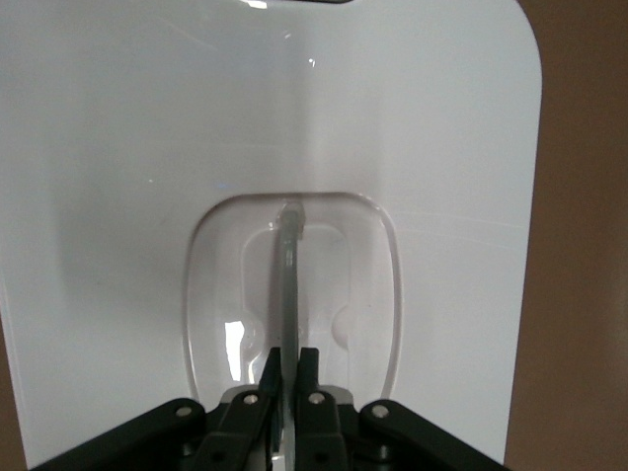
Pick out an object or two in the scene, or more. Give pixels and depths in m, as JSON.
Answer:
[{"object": "white lid", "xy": [147, 146], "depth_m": 0.179}]

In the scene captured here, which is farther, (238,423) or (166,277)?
(166,277)

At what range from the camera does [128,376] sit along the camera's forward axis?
0.198 metres

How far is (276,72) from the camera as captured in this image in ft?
0.578

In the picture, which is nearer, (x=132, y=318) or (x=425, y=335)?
(x=132, y=318)

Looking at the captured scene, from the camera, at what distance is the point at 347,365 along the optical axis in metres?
0.215

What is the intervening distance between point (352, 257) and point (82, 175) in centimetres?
13.5

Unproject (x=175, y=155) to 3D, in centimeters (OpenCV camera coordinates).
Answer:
(-6.5, -3.8, 18.0)

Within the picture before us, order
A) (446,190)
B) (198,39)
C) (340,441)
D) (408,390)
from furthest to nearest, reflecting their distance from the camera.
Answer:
(408,390), (446,190), (198,39), (340,441)

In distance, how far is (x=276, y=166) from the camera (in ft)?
0.615

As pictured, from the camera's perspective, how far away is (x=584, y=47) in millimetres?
352

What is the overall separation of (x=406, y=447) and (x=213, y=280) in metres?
0.126

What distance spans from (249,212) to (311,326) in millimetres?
68

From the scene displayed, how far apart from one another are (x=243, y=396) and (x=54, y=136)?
0.466ft

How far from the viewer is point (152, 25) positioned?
0.167m

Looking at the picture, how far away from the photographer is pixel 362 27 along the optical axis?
0.573 ft

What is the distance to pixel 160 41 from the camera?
169mm

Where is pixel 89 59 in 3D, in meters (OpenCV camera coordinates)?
(-0.099, -0.077, 0.168)
